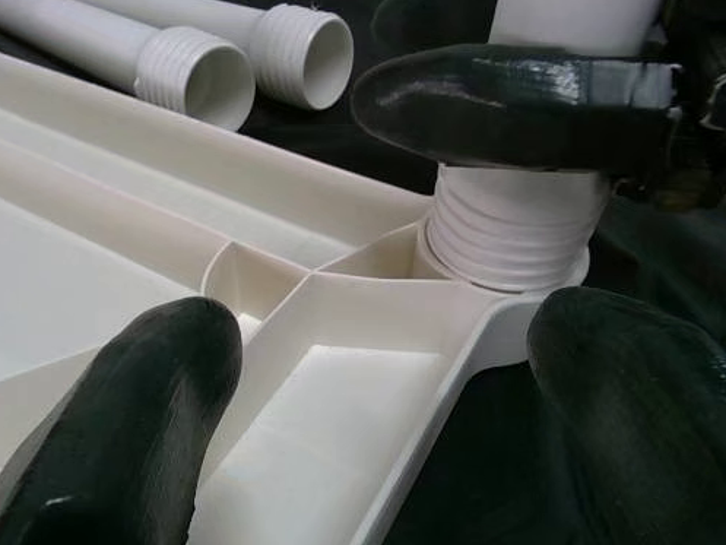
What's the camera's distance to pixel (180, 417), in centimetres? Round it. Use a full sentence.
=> The estimated depth of pixel (180, 417) from the camera is 7 centimetres.
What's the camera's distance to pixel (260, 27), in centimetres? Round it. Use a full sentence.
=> The estimated depth of pixel (260, 27) from the camera is 30 centimetres.
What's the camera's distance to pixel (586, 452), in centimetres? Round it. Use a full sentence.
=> The estimated depth of pixel (586, 452) from the camera is 8 centimetres.
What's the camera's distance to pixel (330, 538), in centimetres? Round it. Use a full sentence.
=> The estimated depth of pixel (330, 538) from the camera is 14 centimetres.
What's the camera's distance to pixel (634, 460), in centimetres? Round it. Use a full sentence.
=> The estimated depth of pixel (634, 460) from the camera is 7 centimetres.
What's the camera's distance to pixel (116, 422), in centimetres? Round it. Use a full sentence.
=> The estimated depth of pixel (116, 422) from the camera is 6 centimetres.
